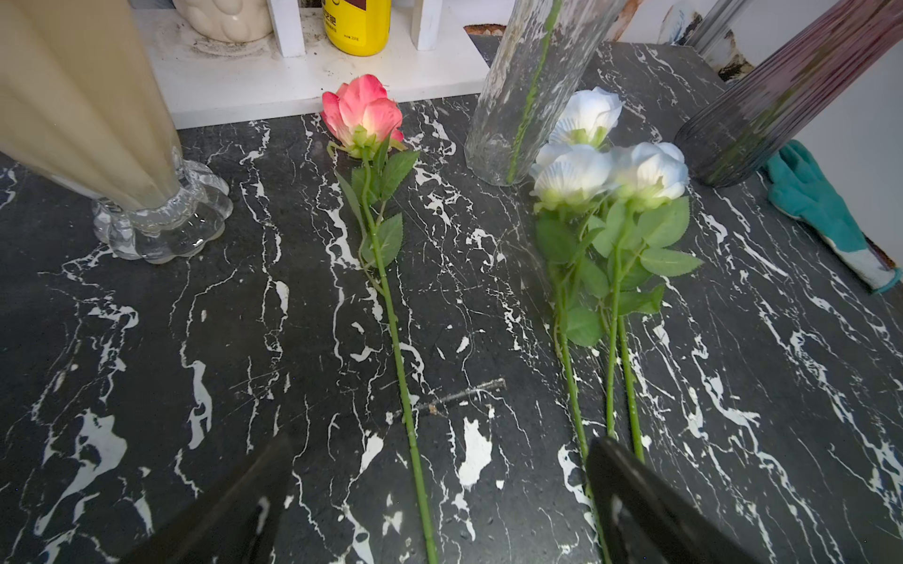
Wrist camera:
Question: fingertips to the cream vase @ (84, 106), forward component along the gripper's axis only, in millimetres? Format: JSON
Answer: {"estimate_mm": 100}

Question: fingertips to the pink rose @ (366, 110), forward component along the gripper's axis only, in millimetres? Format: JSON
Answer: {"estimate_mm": 251}

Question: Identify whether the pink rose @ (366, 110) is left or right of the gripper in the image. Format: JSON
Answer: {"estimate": "left"}

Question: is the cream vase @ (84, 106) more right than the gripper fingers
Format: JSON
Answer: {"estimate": false}

